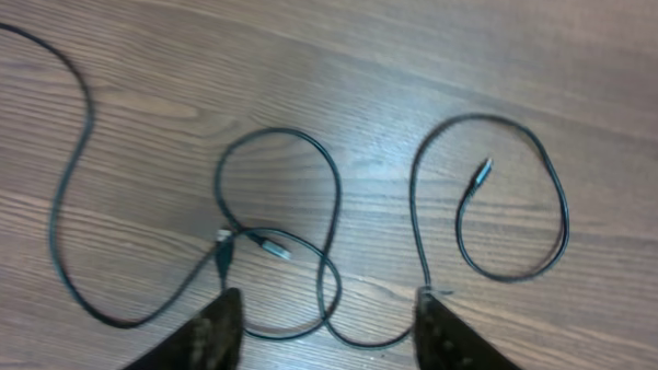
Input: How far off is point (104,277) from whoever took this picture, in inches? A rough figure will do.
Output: about 14 in
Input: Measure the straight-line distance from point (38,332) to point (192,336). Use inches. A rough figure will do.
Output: about 16 in
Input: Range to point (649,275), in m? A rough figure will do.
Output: about 0.39 m
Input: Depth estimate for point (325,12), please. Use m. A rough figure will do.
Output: about 0.34 m
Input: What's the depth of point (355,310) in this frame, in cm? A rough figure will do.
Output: about 37 cm
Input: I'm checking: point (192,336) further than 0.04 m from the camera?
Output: yes
